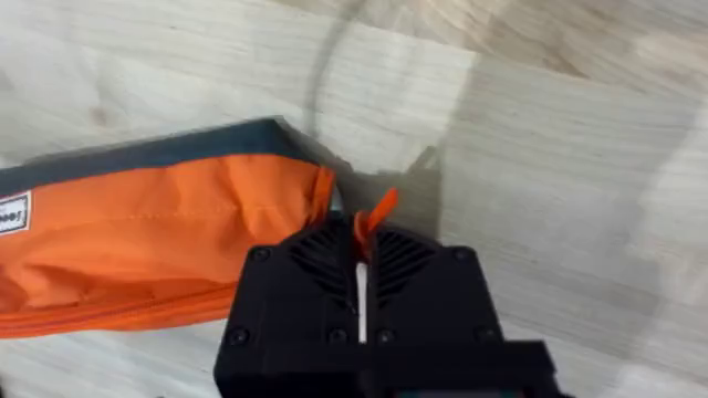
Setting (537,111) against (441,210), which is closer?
(537,111)

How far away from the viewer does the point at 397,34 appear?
185mm

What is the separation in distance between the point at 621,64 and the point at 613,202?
64 millimetres

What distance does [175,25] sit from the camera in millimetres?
207

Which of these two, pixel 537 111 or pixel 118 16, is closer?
pixel 537 111

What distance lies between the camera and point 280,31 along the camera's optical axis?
196 millimetres

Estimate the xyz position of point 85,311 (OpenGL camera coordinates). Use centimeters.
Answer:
(-14.6, -6.3, -21.6)

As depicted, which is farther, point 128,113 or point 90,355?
point 90,355

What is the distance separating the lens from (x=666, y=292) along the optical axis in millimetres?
205

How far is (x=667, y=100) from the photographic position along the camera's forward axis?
6.72 inches

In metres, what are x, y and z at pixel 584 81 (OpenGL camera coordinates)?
(0.098, 0.049, -0.175)

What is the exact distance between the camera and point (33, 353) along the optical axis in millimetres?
362

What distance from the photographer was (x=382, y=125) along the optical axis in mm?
204

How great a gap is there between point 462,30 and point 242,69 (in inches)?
4.32

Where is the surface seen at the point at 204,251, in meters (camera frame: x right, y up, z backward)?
(-0.080, -0.030, -0.209)

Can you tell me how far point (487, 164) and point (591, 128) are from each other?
0.155ft

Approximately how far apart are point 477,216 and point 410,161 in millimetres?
45

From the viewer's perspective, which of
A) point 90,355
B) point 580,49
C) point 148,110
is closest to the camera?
point 580,49

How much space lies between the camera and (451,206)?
0.213 meters

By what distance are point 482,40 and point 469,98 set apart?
0.085 feet

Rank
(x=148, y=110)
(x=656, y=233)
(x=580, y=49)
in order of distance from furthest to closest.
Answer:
1. (x=148, y=110)
2. (x=656, y=233)
3. (x=580, y=49)

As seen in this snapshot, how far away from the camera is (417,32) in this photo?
0.182 metres

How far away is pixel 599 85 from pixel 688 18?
3.7cm
